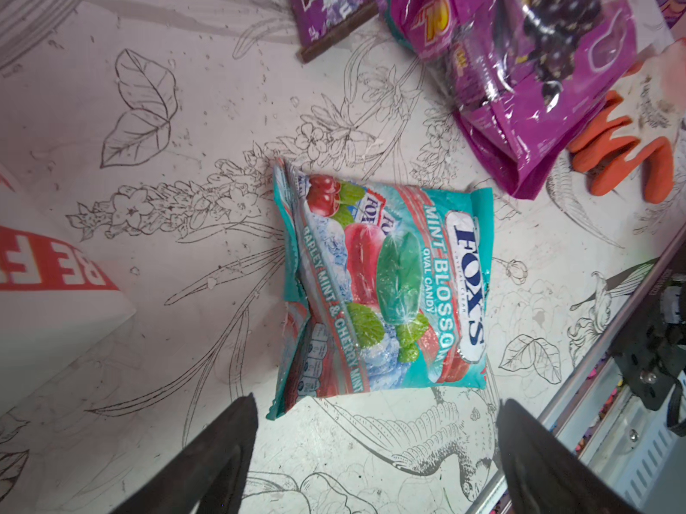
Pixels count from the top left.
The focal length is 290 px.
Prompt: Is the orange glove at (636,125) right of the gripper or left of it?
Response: Right.

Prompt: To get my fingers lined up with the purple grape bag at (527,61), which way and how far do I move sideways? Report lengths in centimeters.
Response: It comes to 9.9 centimeters to the right.

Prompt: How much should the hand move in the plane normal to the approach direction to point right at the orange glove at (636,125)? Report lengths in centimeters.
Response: It's 25.8 centimeters to the right and 6.4 centimeters up.

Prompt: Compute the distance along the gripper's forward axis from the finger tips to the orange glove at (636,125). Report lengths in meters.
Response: Around 0.246 meters forward.

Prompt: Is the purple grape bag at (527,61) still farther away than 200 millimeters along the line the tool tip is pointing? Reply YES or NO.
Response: NO

